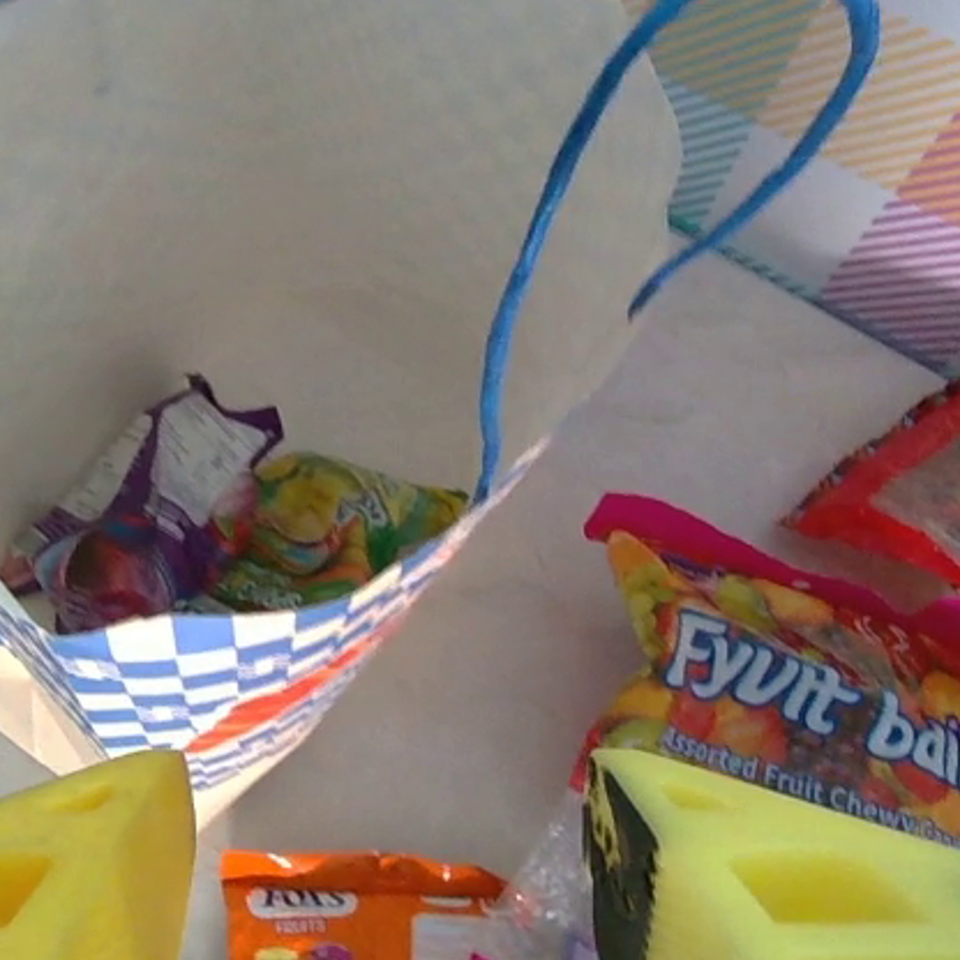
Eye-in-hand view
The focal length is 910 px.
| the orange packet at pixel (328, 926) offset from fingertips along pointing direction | 17.2 cm |
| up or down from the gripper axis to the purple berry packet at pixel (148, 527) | down |
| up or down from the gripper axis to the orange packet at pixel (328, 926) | down |
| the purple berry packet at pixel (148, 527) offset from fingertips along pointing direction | 28.2 cm |
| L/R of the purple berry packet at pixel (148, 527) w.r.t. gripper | left |
